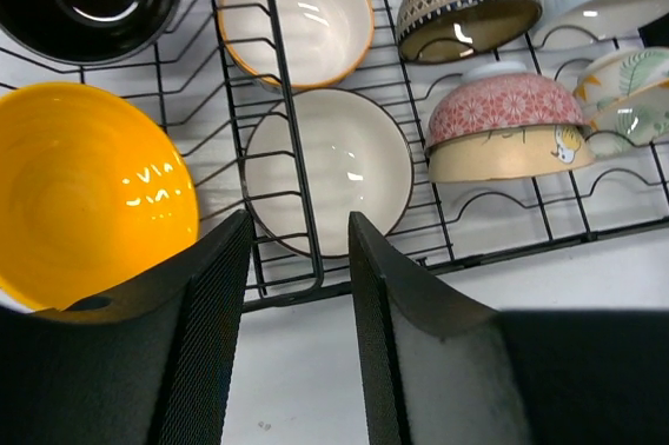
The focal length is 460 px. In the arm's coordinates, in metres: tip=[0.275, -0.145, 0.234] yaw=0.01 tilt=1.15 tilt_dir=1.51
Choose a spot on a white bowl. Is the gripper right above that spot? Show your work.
White bowl: at (358, 163)
Where the gripper would land: (262, 259)
Gap right in the picture: about 0.066 m
Gap up in the picture: about 0.069 m
Picture right, in the arm's axes = (cos(yaw), sin(yaw)) = (cos(0.01), sin(0.01)) = (1.000, 0.010)
Picture up, in the arm's axes = (-sin(yaw), cos(yaw)) = (-0.010, 1.000)
Move = gap right * picture right + gap up * picture up = 0.066 * (1.000, 0.010) + 0.069 * (-0.010, 1.000) = (0.065, 0.070) m
Goal = tip + move = (0.275, -0.145) + (0.065, 0.070) = (0.340, -0.075) m
Distance to move = sqrt(0.065^2 + 0.070^2) = 0.096 m
Lined up (within 0.02 m)? 0.096 >= 0.02, so no
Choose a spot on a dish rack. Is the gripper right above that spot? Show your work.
Dish rack: at (183, 80)
Where the gripper would land: (262, 259)
Gap right in the picture: about -0.074 m
Gap up in the picture: about 0.148 m
Picture right, in the arm's axes = (cos(yaw), sin(yaw)) = (cos(0.01), sin(0.01)) = (1.000, 0.010)
Picture up, in the arm's axes = (-sin(yaw), cos(yaw)) = (-0.010, 1.000)
Move = gap right * picture right + gap up * picture up = -0.074 * (1.000, 0.010) + 0.148 * (-0.010, 1.000) = (-0.075, 0.147) m
Goal = tip + move = (0.275, -0.145) + (-0.075, 0.147) = (0.200, 0.002) m
Distance to move = sqrt((-0.075)^2 + 0.147^2) = 0.165 m
Lined up (within 0.02 m)? 0.165 >= 0.02, so no
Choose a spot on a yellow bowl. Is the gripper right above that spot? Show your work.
Yellow bowl: at (73, 192)
Where the gripper would land: (262, 259)
Gap right in the picture: about -0.112 m
Gap up in the picture: about 0.028 m
Picture right, in the arm's axes = (cos(yaw), sin(yaw)) = (cos(0.01), sin(0.01)) = (1.000, 0.010)
Picture up, in the arm's axes = (-sin(yaw), cos(yaw)) = (-0.010, 1.000)
Move = gap right * picture right + gap up * picture up = -0.112 * (1.000, 0.010) + 0.028 * (-0.010, 1.000) = (-0.112, 0.027) m
Goal = tip + move = (0.275, -0.145) + (-0.112, 0.027) = (0.163, -0.118) m
Distance to move = sqrt((-0.112)^2 + 0.027^2) = 0.115 m
Lined up (within 0.02 m)? 0.115 >= 0.02, so no
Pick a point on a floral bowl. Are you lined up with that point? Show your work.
Floral bowl: at (499, 97)
Where the gripper would land: (262, 259)
Gap right in the picture: about 0.143 m
Gap up in the picture: about 0.101 m
Picture right, in the arm's axes = (cos(yaw), sin(yaw)) = (cos(0.01), sin(0.01)) = (1.000, 0.010)
Picture up, in the arm's axes = (-sin(yaw), cos(yaw)) = (-0.010, 1.000)
Move = gap right * picture right + gap up * picture up = 0.143 * (1.000, 0.010) + 0.101 * (-0.010, 1.000) = (0.142, 0.102) m
Goal = tip + move = (0.275, -0.145) + (0.142, 0.102) = (0.417, -0.043) m
Distance to move = sqrt(0.142^2 + 0.102^2) = 0.175 m
Lined up (within 0.02 m)? 0.175 >= 0.02, so no
